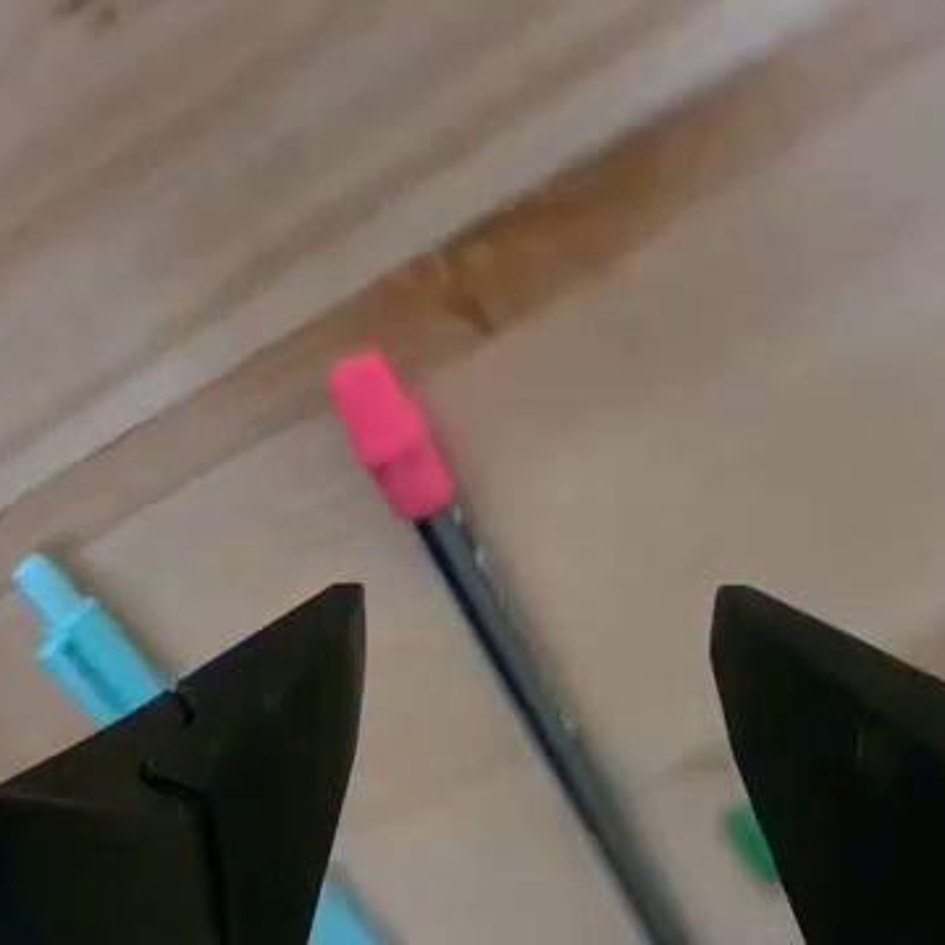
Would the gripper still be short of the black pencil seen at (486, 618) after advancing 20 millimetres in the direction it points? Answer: Yes.
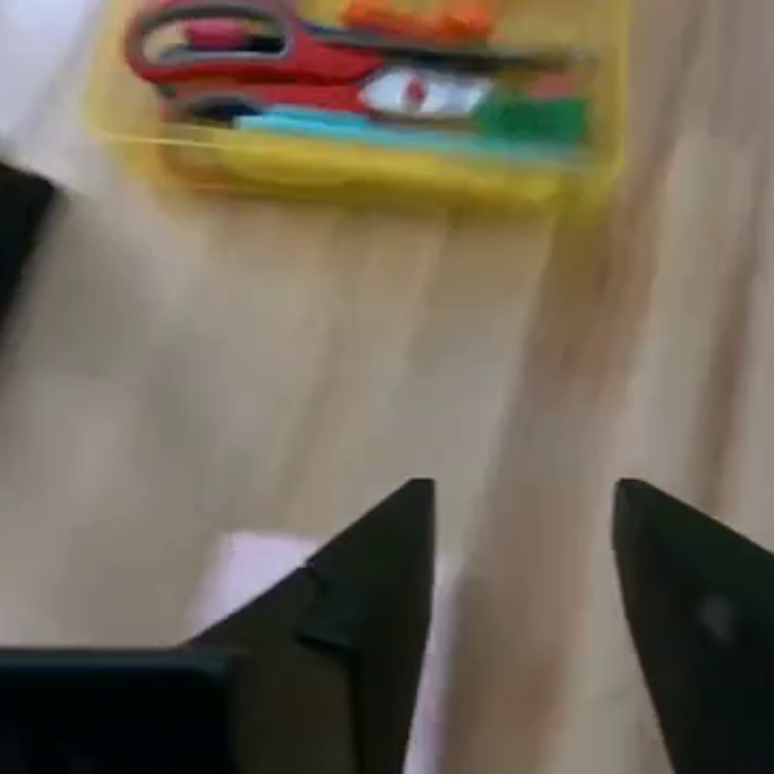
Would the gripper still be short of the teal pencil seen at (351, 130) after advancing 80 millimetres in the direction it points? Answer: Yes.
